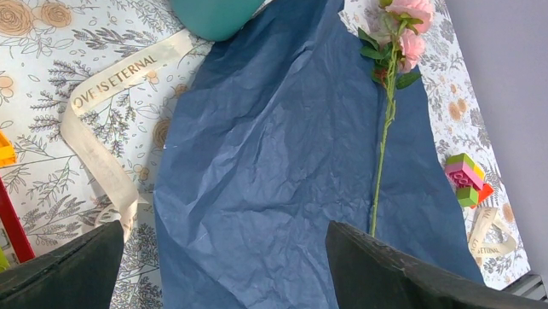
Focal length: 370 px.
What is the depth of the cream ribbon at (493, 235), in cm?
71.0
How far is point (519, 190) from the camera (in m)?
0.76
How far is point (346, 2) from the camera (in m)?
0.61
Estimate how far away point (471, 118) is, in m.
0.75
